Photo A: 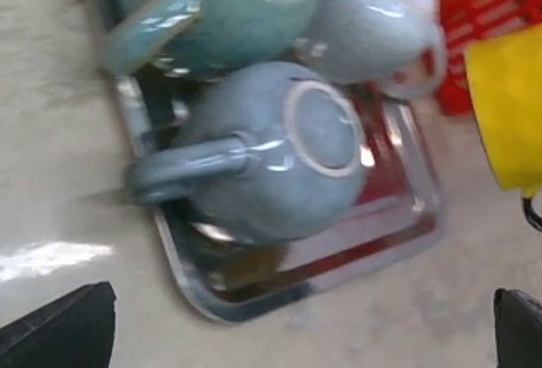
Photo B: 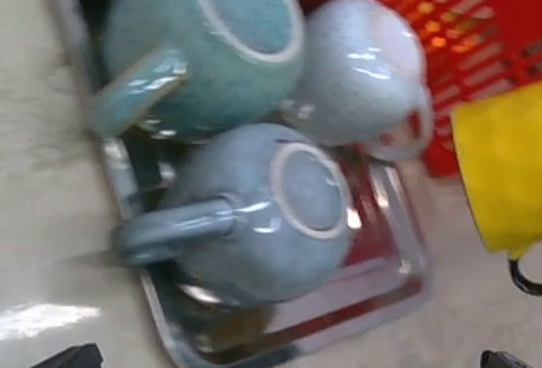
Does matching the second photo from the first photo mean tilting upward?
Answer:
Yes
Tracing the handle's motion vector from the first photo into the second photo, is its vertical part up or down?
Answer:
Down
